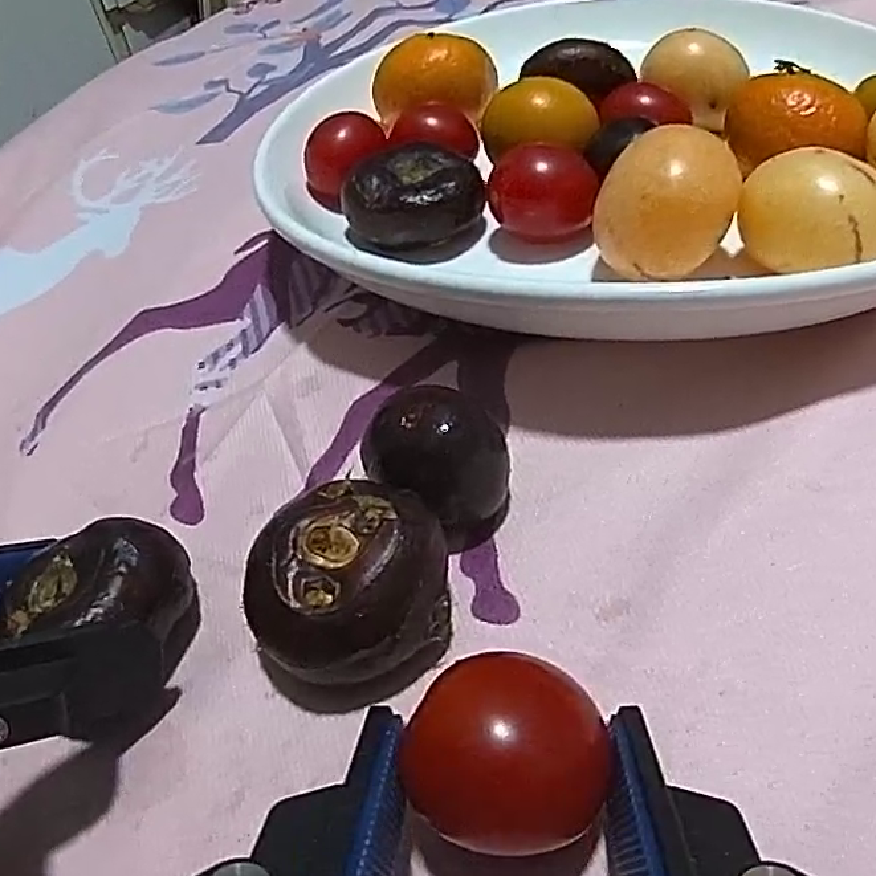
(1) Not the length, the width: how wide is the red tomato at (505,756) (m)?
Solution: 0.029 m.
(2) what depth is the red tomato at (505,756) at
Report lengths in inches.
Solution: 4.2 in.
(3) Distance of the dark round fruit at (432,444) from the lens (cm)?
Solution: 16.1 cm.
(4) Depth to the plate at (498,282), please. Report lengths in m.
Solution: 0.169 m.
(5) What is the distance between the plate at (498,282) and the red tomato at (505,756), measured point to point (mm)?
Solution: 104 mm.
